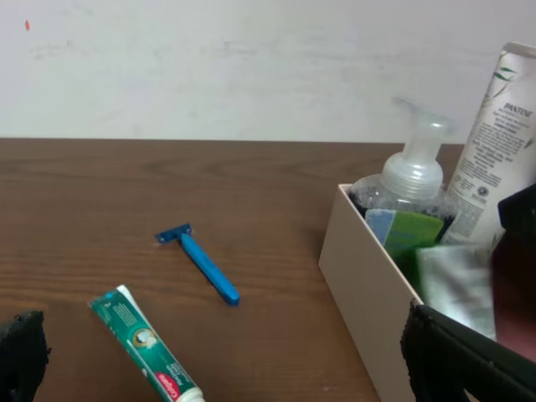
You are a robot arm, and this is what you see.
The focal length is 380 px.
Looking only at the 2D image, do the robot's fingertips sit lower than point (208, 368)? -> No.
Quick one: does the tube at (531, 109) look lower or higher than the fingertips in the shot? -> The tube at (531, 109) is higher in the shot.
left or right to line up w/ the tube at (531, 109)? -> right
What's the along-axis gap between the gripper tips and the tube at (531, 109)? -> The tube at (531, 109): 18.3 centimeters.
